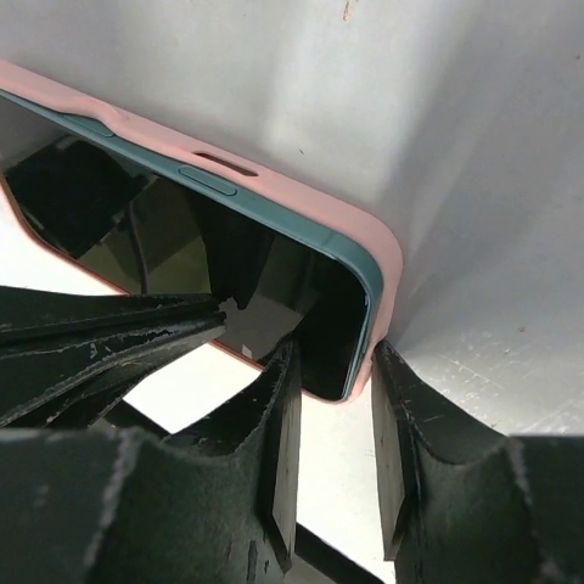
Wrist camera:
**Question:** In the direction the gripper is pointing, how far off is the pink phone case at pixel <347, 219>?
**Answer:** around 1 cm

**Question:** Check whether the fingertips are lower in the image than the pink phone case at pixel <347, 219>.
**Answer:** yes

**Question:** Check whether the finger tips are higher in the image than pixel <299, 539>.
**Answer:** yes

